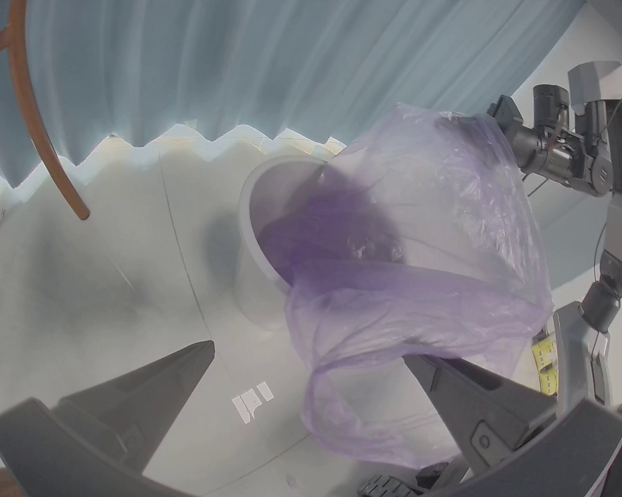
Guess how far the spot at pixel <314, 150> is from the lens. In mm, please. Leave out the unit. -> 743
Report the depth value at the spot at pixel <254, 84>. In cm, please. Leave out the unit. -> 45.2
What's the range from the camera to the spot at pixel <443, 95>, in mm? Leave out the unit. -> 729
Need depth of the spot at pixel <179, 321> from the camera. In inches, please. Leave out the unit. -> 11.5
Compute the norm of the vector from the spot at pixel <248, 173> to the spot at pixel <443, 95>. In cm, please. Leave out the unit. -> 102.7
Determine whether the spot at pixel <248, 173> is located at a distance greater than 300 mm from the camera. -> Yes.
